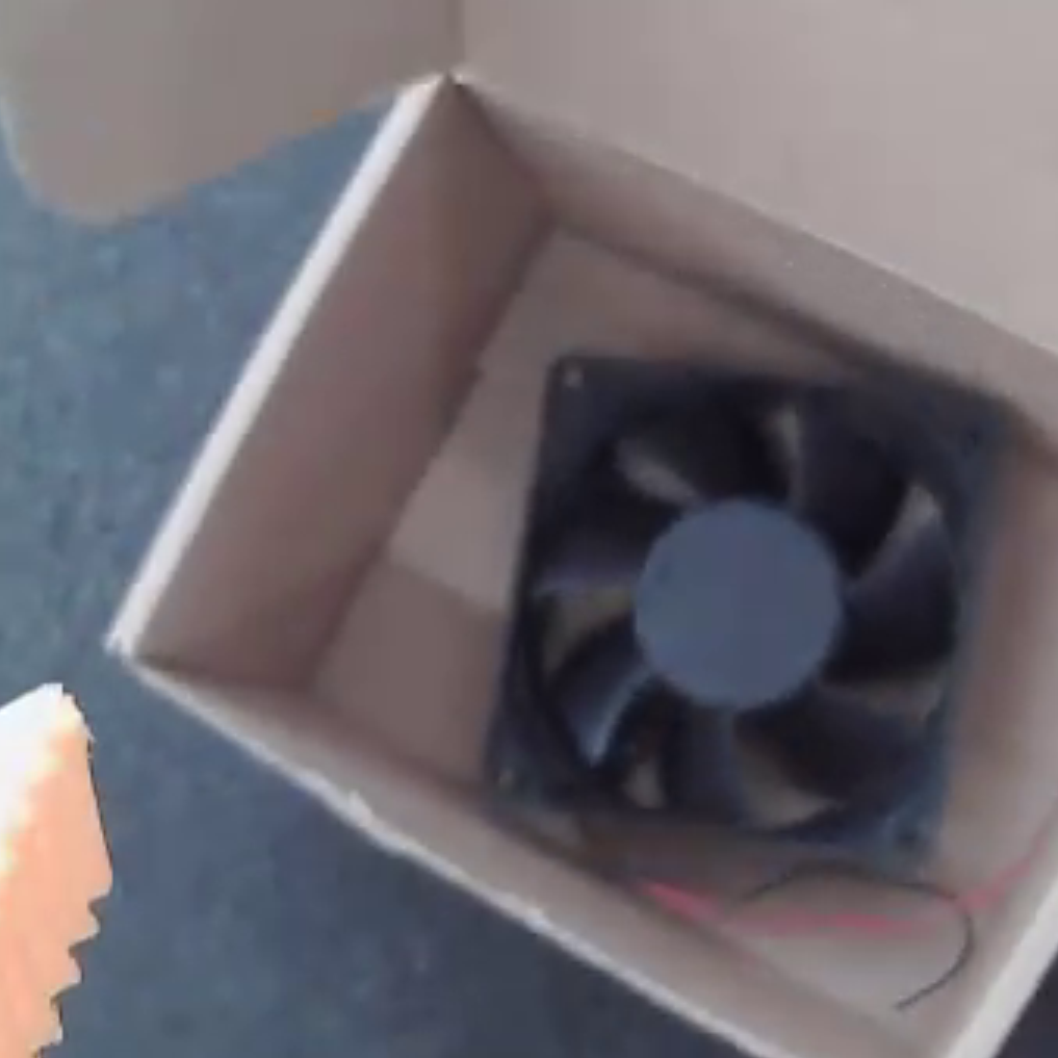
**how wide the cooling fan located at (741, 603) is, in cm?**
Approx. 9.1 cm

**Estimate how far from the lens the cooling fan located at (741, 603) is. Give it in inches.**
Approx. 13.4 in

